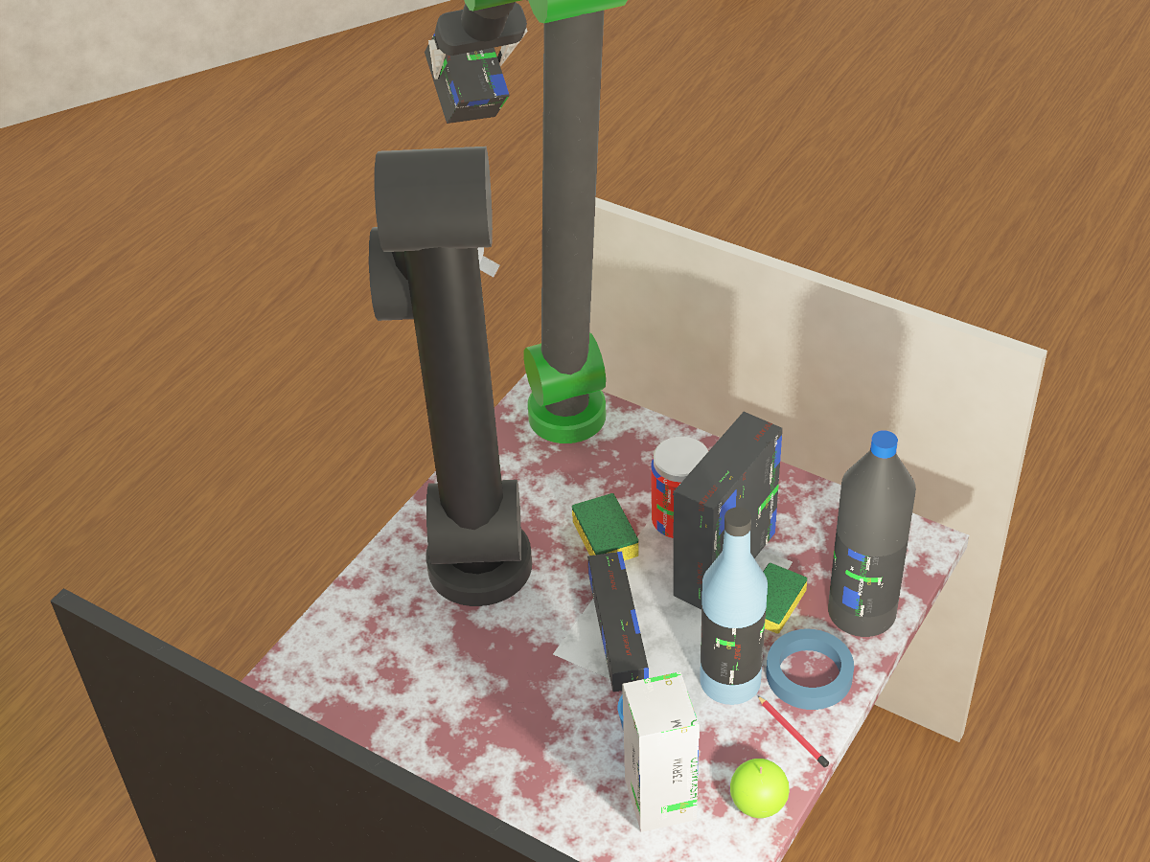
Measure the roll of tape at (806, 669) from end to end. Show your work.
Actual size ~ 10.6 cm
Edges: (767, 669), (853, 669)
Size in pixels = 853 - 767 = 86 px
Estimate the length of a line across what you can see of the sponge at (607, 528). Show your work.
Actual size ~ 6.9 cm
Edges: (582, 541), (627, 519)
Size in pixels = sqrt((627 - 582)**2 + (541 - 519)**2) = 50 px
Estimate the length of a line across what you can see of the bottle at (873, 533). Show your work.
Actual size ~ 8.5 cm
Edges: (836, 528), (907, 538)
Size in pixels = sqrt((907 - 836)**2 + (538 - 528)**2) = 72 px
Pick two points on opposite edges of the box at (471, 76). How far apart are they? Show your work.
Actual size ~ 9.7 cm
Edges: (436, 87), (499, 68)
Size in pixels = sqrt((499 - 436)**2 + (87 - 68)**2) = 66 px
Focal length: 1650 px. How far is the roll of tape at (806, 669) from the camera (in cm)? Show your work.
Depth = focal length * actual size / size in pixels = 1650 * 10.6 / 86 = 203.4 cm
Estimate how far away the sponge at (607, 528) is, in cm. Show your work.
Depth = focal length * actual size / size in pixels = 1650 * 6.9 / 50 = 227.7 cm
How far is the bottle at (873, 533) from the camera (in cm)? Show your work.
Depth = focal length * actual size / size in pixels = 1650 * 8.5 / 72 = 194.8 cm
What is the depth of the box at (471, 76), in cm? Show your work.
Depth = focal length * actual size / size in pixels = 1650 * 9.7 / 66 = 242.5 cm
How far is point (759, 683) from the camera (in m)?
2.037
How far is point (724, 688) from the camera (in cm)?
201.0
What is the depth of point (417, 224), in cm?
171.8
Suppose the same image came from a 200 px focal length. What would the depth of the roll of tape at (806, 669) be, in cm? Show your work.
Depth = focal length * actual size / size in pixels = 200 * 10.6 / 86 = 24.7 cm
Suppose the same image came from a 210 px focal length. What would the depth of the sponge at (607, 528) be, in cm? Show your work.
Depth = focal length * actual size / size in pixels = 210 * 6.9 / 50 = 29.0 cm
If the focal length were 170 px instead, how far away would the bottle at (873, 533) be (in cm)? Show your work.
Depth = focal length * actual size / size in pixels = 170 * 8.5 / 72 = 20.1 cm
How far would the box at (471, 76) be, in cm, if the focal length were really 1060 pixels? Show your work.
Depth = focal length * actual size / size in pixels = 1060 * 9.7 / 66 = 155.8 cm
